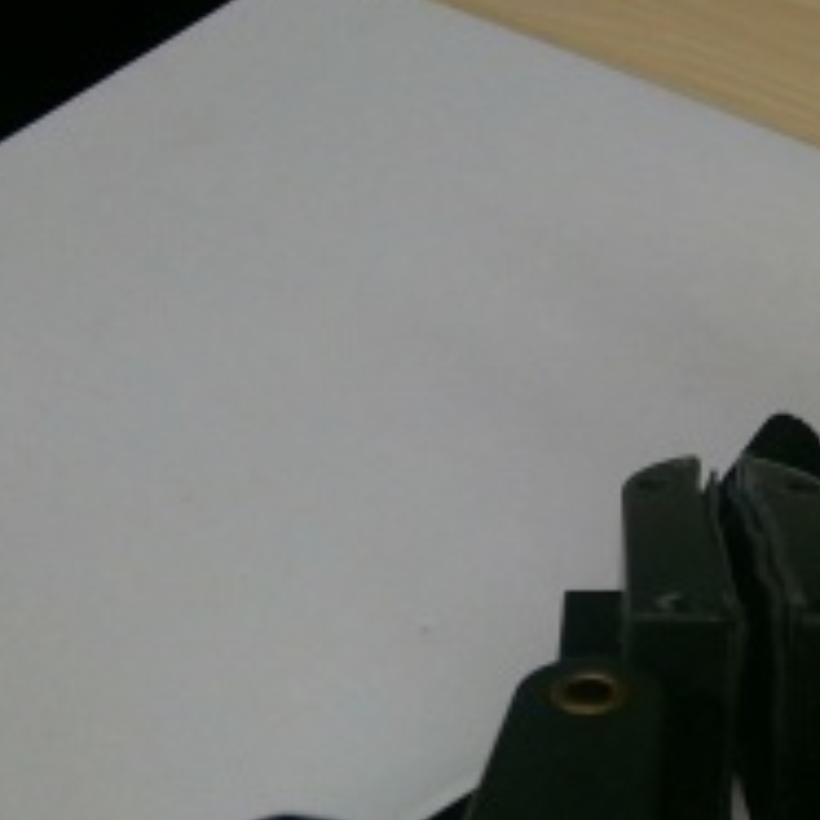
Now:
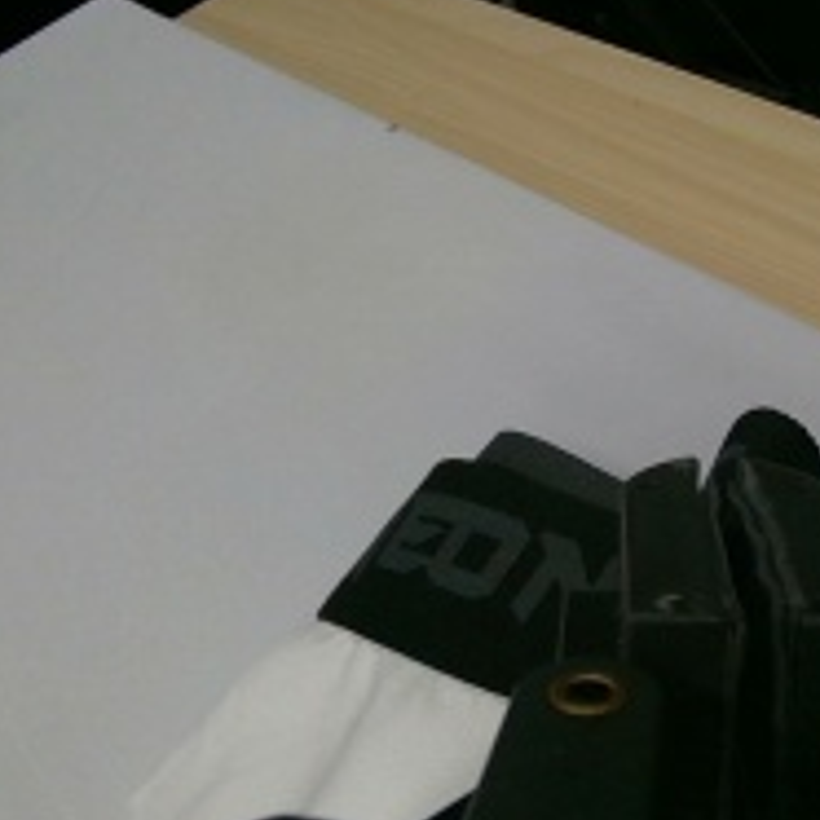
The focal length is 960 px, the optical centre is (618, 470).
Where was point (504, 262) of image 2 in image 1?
out of view
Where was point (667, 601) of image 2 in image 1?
on the gripper
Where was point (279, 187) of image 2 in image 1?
[699, 268]
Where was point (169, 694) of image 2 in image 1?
out of view
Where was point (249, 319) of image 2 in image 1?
hidden
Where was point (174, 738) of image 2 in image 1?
out of view
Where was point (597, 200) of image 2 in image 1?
out of view
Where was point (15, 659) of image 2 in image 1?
out of view
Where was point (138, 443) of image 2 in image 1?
out of view
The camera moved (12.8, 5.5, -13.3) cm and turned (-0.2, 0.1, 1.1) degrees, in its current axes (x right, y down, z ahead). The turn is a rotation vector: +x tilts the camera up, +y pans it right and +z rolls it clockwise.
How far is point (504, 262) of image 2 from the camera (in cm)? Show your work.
Match in image 1: out of view, so can't triangulate
Depth ~ 27.8 cm
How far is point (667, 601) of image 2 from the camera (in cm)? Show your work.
Match in image 1: it moves with the camera, so can't triangulate
Depth ~ 8.1 cm
